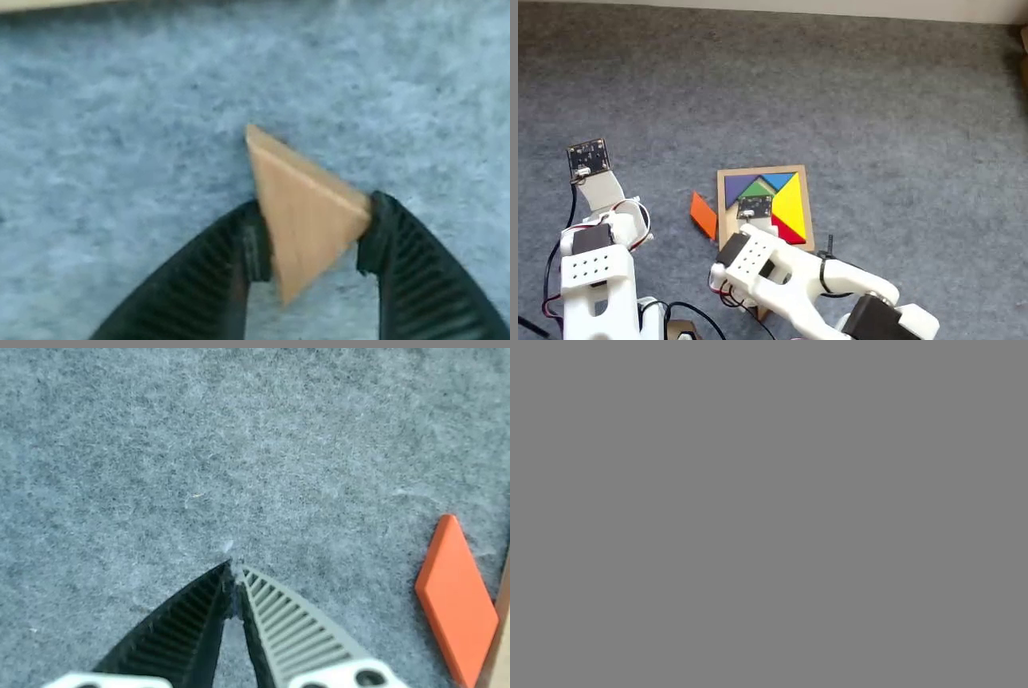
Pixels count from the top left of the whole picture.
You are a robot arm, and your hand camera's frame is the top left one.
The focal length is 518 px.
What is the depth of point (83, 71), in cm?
9.3
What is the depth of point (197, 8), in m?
0.09
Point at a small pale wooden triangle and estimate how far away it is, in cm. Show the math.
Location: (302, 206)
Edge pixels: (263, 215), (362, 193)
Span in the image = √((362 - 263)² + (215 - 193)²) = 101 px
True span ≈ 2.2 cm
Distance from the camera = focal length × true span / span in the image = 518 × 2.2 / 101 = 11.3 cm
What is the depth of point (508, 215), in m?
0.13
